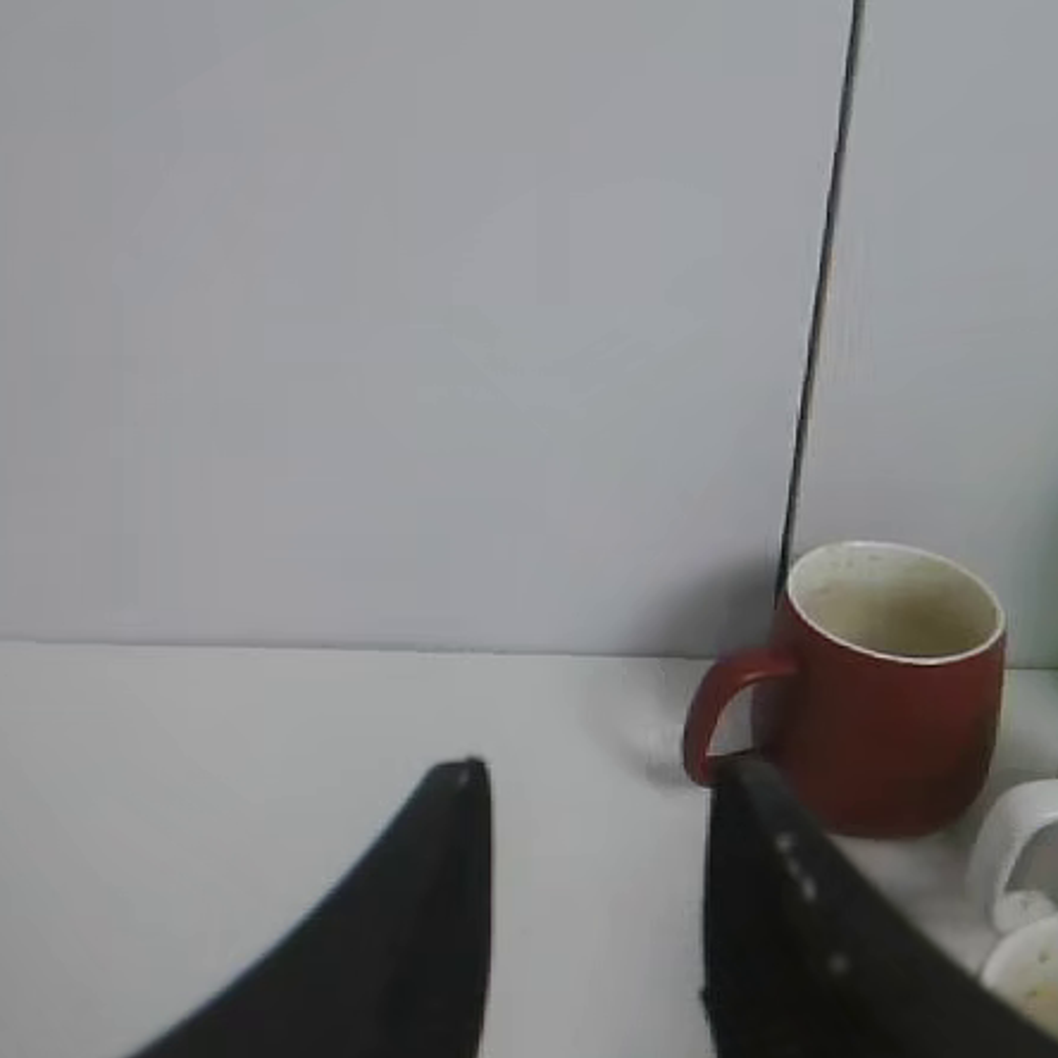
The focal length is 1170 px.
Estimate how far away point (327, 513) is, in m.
0.495
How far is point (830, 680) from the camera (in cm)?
41.2
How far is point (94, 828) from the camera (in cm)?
43.2
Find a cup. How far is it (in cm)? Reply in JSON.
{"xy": [880, 668], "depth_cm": 40.1}
